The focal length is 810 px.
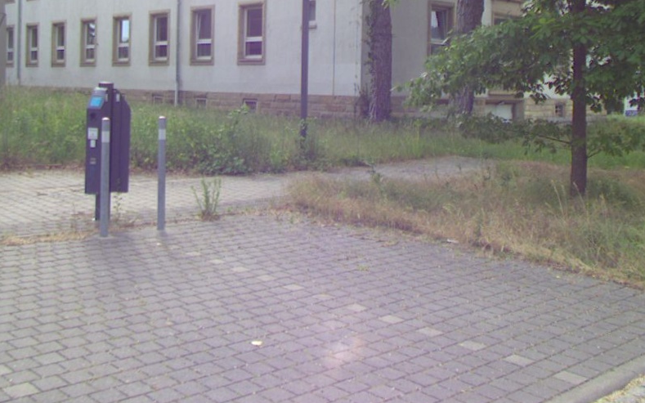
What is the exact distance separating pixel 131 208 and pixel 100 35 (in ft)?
95.9

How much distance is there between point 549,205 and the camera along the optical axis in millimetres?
9647

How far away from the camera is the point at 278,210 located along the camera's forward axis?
9.39m

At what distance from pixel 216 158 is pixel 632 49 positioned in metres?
6.29

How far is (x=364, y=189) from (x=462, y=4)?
11990mm

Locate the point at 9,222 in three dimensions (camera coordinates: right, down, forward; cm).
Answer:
(-310, 22, 786)

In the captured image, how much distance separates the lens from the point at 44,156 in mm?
11798

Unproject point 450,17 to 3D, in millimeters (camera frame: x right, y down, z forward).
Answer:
(4460, -6251, 28676)

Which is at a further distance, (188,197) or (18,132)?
(18,132)

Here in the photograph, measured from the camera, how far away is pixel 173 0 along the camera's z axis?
3199 centimetres

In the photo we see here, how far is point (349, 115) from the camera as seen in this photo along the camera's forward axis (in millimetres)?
25913

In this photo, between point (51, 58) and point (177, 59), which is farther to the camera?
point (51, 58)

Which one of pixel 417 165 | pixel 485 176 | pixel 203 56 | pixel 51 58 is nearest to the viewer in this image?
pixel 485 176

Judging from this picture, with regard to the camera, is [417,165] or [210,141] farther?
[417,165]

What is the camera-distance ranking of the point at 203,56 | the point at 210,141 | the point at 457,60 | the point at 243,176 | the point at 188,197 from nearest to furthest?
1. the point at 457,60
2. the point at 188,197
3. the point at 243,176
4. the point at 210,141
5. the point at 203,56

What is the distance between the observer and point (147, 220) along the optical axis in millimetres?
8396

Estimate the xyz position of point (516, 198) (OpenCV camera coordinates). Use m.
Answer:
(2.30, -0.06, 10.17)

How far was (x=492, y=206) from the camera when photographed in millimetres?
9885

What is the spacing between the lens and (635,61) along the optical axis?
354 inches

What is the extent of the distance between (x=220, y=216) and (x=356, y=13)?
1762cm

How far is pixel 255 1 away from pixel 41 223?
71.4 ft

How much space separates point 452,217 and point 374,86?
13827 mm

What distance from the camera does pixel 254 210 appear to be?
9.35 meters
